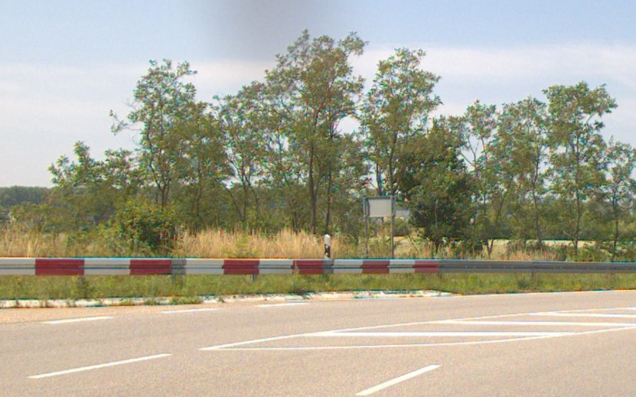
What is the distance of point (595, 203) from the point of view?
155ft

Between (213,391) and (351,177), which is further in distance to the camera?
(351,177)

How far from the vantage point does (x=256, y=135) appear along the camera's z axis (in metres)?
41.5

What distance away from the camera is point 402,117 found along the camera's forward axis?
38.8 meters

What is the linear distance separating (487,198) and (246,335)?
2398 cm

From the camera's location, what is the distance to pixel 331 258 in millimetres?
32268

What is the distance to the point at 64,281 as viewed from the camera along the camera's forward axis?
26.9 meters

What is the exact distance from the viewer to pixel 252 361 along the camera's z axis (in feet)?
49.8

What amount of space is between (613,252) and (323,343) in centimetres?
2650

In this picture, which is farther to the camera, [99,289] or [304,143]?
[304,143]

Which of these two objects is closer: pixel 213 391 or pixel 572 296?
pixel 213 391

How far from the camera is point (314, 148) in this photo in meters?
38.3

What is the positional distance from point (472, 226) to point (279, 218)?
691 centimetres

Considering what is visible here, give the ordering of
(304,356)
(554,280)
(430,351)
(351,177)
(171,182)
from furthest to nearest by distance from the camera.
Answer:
(351,177), (171,182), (554,280), (430,351), (304,356)

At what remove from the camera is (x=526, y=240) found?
4337 centimetres

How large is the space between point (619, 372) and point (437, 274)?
16.2 metres

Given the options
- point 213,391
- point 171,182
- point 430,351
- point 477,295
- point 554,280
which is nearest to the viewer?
point 213,391

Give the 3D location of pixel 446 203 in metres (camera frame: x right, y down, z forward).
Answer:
(4.61, 0.15, 44.41)

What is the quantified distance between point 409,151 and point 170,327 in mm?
19073

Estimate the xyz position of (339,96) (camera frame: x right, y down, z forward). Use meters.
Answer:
(0.75, -3.33, 42.95)

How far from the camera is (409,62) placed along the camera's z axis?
4062 cm

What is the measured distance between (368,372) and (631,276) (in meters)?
25.5

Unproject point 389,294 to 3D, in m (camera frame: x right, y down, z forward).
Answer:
(1.67, 2.14, 28.81)
